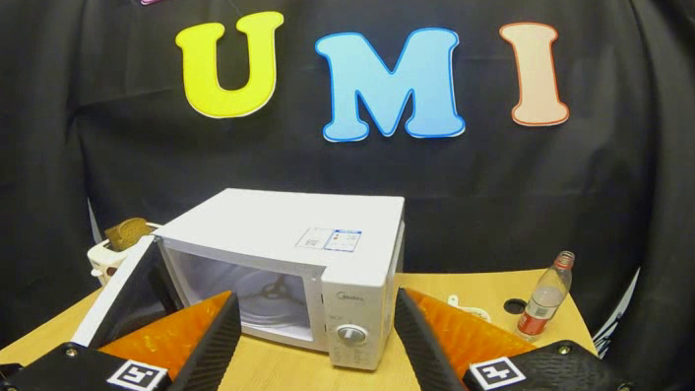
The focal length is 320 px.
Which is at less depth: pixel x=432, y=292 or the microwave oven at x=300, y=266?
The microwave oven at x=300, y=266
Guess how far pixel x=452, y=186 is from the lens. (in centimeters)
72.3 centimeters
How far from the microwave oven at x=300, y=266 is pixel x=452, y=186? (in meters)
0.465 meters
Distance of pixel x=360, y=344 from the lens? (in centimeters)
40.0 centimeters
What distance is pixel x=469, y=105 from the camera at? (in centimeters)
65.5 centimeters
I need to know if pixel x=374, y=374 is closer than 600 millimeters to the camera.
Yes
